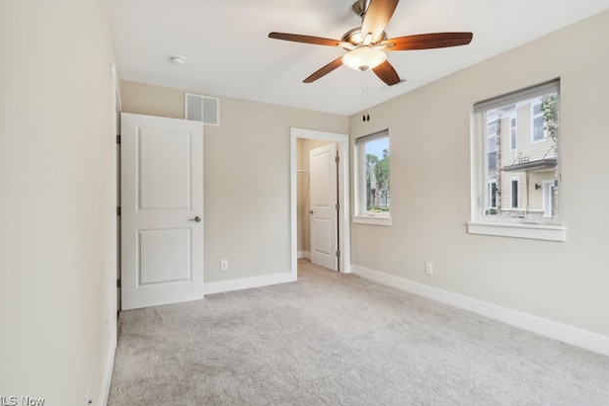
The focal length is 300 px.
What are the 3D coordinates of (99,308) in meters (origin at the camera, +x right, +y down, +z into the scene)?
(-1.08, 0.56, 1.60)

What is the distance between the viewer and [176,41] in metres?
2.56

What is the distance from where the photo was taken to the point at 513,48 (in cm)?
269

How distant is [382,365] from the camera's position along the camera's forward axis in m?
2.07

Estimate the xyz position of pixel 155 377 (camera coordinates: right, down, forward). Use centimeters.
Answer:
(-96, 113, 196)

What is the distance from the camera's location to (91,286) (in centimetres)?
139

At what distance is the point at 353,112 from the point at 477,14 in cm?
246

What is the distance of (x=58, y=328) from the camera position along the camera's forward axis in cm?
90

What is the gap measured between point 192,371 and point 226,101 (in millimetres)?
3065

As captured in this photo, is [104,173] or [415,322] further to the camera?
[415,322]

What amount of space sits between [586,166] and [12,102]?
10.5 feet

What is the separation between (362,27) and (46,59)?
1621 mm

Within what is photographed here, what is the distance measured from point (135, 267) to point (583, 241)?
13.2 ft

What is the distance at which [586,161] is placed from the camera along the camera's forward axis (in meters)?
2.28

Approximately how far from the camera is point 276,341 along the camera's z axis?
2.46 m

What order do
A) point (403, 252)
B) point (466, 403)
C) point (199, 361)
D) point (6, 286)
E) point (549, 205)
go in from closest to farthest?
point (6, 286), point (466, 403), point (199, 361), point (549, 205), point (403, 252)

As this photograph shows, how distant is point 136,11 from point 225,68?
3.28 feet

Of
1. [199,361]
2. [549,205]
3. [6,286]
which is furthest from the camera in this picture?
[549,205]

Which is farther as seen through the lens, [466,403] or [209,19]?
[209,19]

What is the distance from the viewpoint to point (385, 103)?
4109 mm

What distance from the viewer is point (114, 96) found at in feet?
7.82

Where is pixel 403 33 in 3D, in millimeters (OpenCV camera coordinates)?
(781, -1342, 2393)

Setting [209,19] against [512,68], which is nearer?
[209,19]
